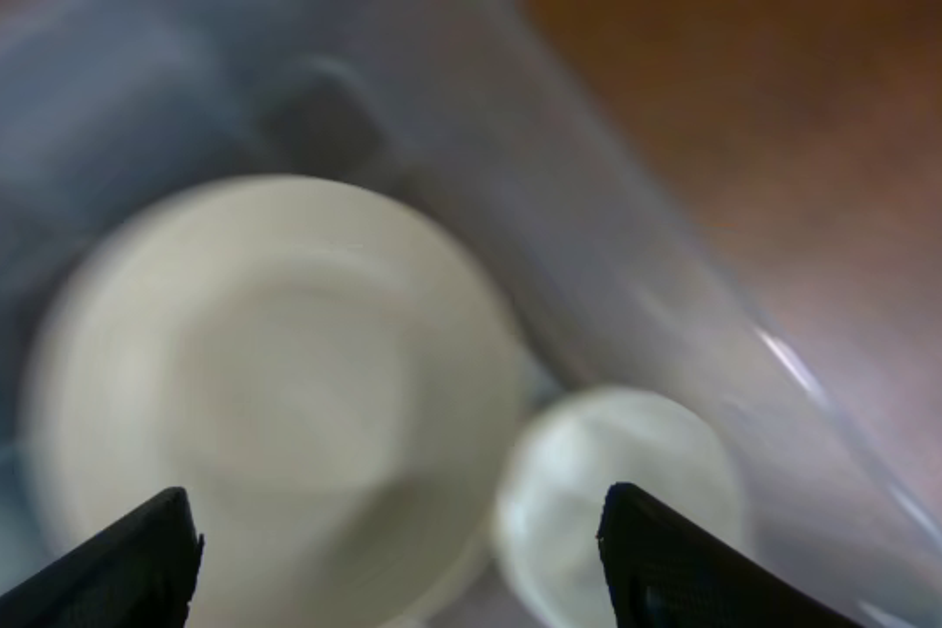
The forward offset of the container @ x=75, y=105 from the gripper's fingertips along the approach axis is 6 in.
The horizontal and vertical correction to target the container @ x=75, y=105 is 5 in left and 2 in up.
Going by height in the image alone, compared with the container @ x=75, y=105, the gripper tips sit lower.
